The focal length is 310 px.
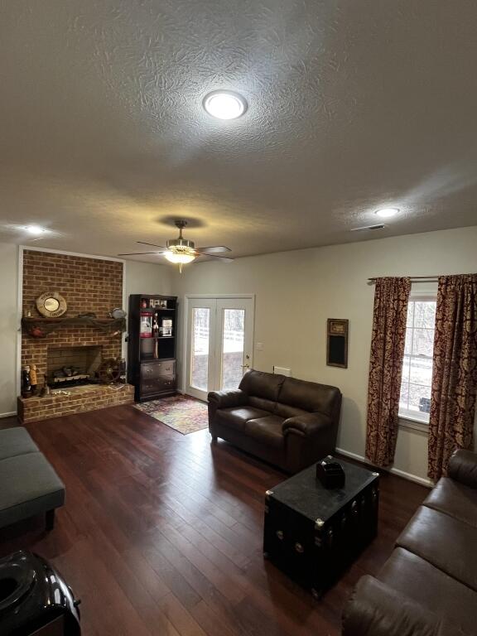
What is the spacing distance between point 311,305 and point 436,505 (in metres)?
2.64

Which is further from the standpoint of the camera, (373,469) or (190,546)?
(373,469)

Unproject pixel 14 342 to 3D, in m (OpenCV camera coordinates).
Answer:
(-3.51, 0.38, 4.82)

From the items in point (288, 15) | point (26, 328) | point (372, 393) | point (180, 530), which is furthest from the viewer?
point (26, 328)

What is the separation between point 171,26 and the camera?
3.24 feet

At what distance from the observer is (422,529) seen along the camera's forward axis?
6.21 ft

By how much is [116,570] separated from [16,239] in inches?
172

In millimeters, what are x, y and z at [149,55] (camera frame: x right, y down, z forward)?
(-320, -946, 1106)

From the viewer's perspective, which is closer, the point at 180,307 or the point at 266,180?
the point at 266,180

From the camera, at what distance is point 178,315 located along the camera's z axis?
6.50 m

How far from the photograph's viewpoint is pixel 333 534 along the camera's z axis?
203cm

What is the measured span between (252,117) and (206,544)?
9.34 ft

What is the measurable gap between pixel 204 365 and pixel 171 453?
2.27 metres

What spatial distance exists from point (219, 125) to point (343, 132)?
0.61 metres

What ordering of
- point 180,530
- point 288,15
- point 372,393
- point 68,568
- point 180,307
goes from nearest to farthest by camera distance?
point 288,15, point 68,568, point 180,530, point 372,393, point 180,307

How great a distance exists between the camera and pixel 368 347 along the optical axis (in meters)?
3.73

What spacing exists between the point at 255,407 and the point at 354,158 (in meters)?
3.35

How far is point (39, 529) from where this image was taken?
97.0 inches

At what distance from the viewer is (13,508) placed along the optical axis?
219cm

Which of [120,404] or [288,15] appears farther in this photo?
[120,404]

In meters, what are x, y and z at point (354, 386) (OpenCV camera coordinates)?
(1.45, 0.85, 3.85)

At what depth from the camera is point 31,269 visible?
4.91m

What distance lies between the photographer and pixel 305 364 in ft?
14.3
